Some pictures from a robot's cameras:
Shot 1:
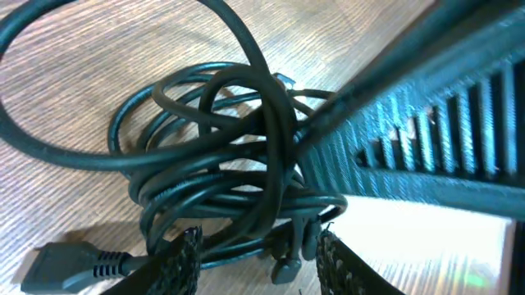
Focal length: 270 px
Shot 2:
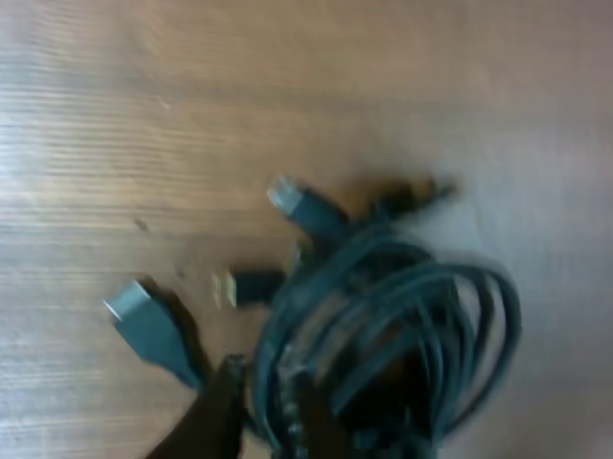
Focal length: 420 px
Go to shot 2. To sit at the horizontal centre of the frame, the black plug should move right.
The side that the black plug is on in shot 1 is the left.
